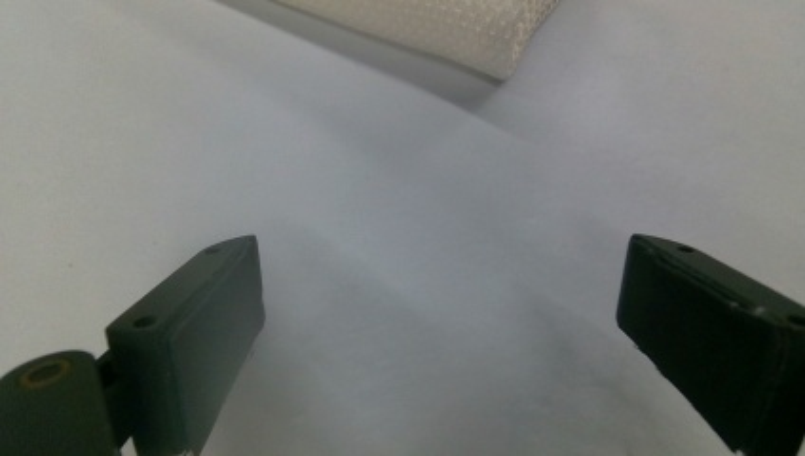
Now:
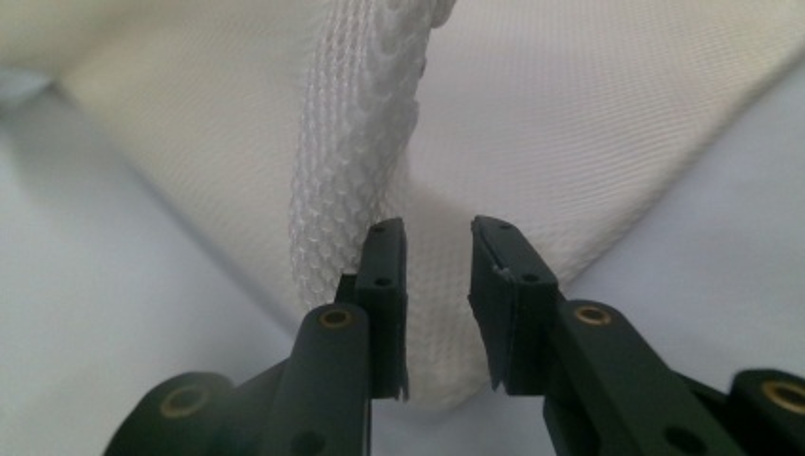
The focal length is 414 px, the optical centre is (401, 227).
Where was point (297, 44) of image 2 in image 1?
out of view
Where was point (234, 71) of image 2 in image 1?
out of view
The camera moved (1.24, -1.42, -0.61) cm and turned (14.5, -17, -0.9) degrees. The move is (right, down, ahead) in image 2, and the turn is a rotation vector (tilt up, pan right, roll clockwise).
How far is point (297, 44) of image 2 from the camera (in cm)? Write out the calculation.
Same point in image 1: out of view, so can't triangulate
Depth: about 21.1 cm
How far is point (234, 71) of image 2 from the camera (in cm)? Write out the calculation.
Same point in image 1: out of view, so can't triangulate
Depth: about 20.9 cm
